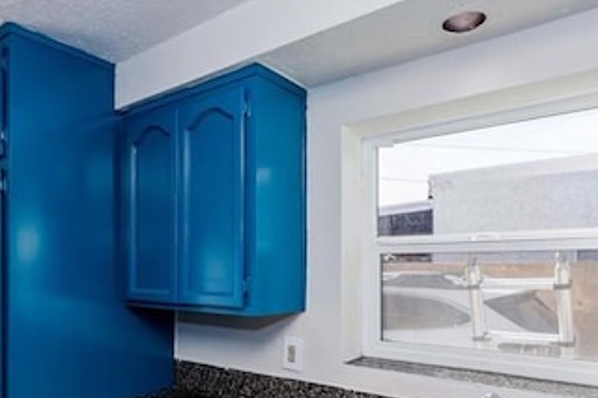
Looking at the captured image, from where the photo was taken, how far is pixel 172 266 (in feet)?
6.09

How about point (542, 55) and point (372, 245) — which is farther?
point (372, 245)

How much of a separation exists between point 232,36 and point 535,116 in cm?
100

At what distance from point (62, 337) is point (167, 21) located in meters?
1.21

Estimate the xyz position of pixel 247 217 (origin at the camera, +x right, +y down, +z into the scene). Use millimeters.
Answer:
(-186, 69, 1725)

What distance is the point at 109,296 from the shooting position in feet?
6.33

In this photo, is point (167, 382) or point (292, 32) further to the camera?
point (167, 382)

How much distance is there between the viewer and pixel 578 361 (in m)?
1.62

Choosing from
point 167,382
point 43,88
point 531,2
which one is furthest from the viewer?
point 167,382

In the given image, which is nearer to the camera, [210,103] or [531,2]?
[531,2]

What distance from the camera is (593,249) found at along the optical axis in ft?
5.38

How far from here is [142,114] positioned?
2015mm

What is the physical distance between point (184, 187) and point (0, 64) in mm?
775

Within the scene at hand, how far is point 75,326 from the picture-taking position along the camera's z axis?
5.87 feet

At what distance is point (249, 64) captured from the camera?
1764 mm

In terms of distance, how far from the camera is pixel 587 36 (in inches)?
62.8

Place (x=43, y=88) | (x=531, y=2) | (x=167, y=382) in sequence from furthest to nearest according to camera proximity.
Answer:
(x=167, y=382) > (x=43, y=88) > (x=531, y=2)

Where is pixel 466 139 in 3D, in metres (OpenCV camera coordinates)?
(0.55, -0.19, 1.91)

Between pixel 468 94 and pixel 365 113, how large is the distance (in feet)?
1.13

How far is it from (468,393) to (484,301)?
0.33 m

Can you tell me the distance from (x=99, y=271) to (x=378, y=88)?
1249 mm

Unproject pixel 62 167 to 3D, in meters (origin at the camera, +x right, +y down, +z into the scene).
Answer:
(-0.90, -0.12, 1.83)

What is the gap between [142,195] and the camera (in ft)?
6.47
